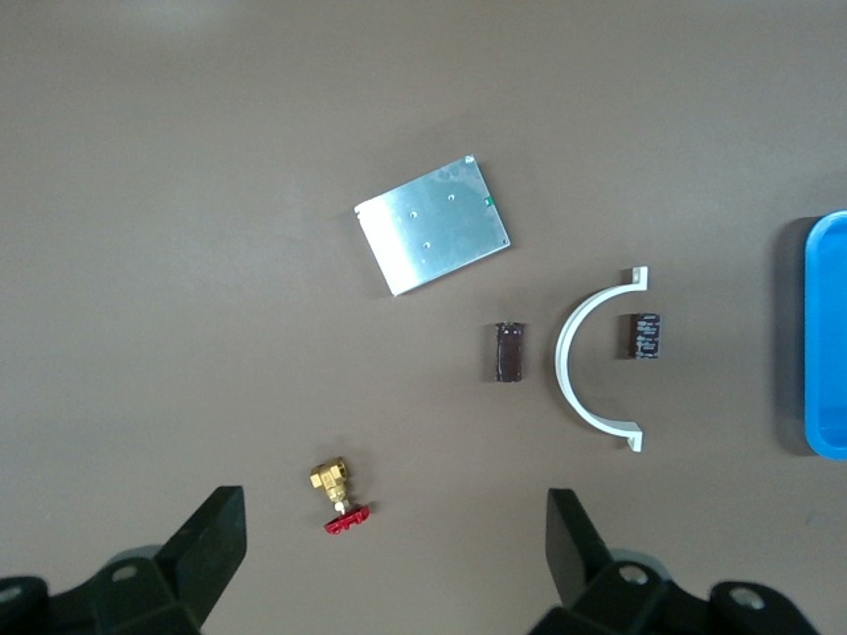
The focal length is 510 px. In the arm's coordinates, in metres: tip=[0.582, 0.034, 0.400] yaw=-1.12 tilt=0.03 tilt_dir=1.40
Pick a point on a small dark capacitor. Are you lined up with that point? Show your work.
Small dark capacitor: at (645, 335)
Going straight down, the gripper lands at: (426, 352)
Error right in the picture ≈ 0.231 m
Error up in the picture ≈ 0.017 m
Picture right, in the arm's axes = (cos(yaw), sin(yaw)) = (cos(-1.12), sin(-1.12)) = (0.436, -0.900)
Picture up, in the arm's axes = (-sin(yaw), cos(yaw)) = (0.900, 0.436)
Move = error right × picture right + error up × picture up = 0.231 × (0.436, -0.900) + 0.017 × (0.900, 0.436) = (0.116, -0.200) m
New position = tip + move = (0.582, 0.034) + (0.116, -0.200) = (0.698, -0.166) m
Length of the move = √(0.116² + (-0.200)²) = 0.231 m
Lined up (within 0.02 m)? 0.231 ≥ 0.02, so no
